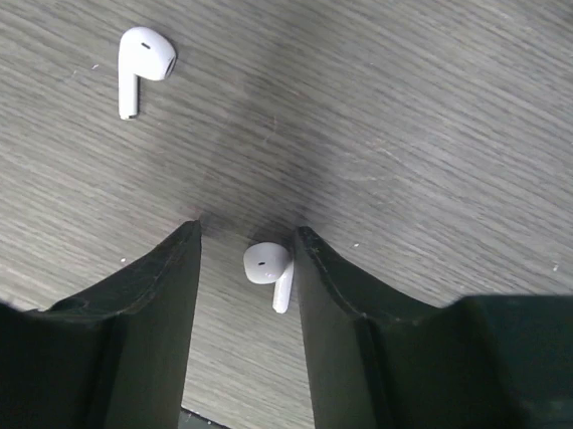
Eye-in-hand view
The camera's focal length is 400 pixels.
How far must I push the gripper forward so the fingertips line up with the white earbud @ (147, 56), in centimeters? Roughly 3.0 cm ahead of the tips.
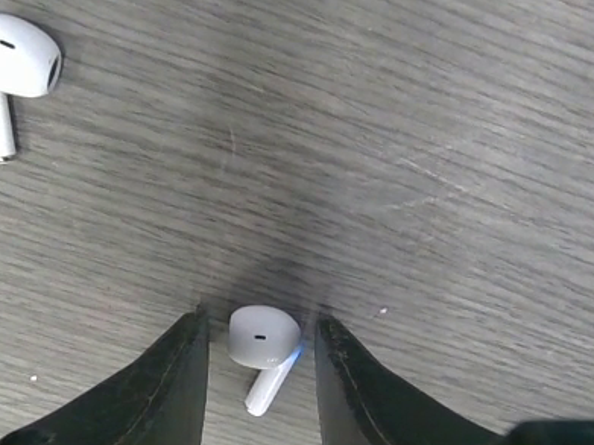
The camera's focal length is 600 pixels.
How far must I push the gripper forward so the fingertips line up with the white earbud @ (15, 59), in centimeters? Roughly 2.4 cm ahead of the tips.
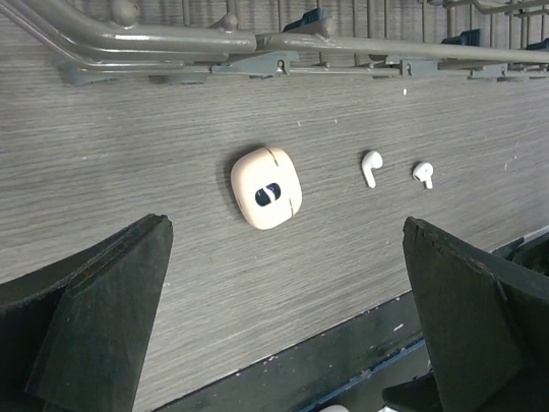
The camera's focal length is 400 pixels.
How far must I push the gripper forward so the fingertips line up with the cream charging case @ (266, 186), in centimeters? Roughly 7.7 cm ahead of the tips.
